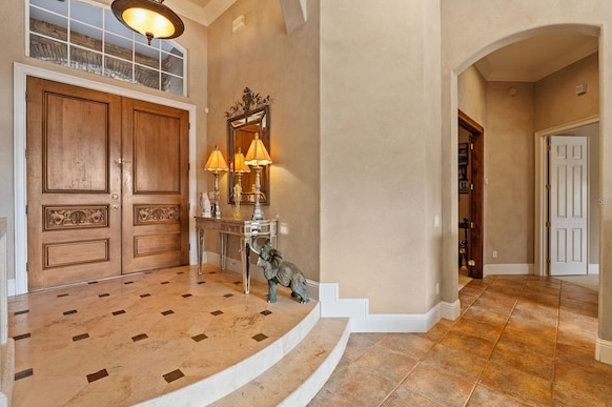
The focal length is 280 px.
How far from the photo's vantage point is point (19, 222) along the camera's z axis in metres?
3.07

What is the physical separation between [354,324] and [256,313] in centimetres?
100

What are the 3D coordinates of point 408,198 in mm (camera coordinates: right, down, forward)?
(1015, -55, 2818)

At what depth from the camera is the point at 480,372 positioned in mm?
2224

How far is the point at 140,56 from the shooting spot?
405 cm

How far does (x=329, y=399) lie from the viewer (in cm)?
191

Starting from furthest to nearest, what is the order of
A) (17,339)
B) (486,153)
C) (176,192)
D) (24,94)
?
(486,153) → (176,192) → (24,94) → (17,339)

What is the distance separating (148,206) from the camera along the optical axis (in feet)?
13.4

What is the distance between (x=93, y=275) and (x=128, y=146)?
1770 millimetres

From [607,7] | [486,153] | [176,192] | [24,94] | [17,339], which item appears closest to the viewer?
[17,339]

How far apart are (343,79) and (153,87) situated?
2.98 m

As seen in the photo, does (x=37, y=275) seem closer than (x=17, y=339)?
No

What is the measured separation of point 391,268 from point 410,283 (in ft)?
0.76

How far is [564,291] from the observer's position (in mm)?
4186

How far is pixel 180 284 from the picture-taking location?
11.3 ft

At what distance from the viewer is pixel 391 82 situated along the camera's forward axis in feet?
9.28

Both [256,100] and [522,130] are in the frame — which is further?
[522,130]

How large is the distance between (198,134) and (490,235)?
5.43 meters

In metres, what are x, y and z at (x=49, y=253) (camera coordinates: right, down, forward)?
(-3.07, 0.60, 3.30)

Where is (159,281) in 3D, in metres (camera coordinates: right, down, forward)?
(-1.90, 1.00, 3.59)

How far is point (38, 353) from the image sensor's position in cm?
187

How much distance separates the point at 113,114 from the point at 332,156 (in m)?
3.08

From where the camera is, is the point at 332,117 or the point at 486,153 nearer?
the point at 332,117
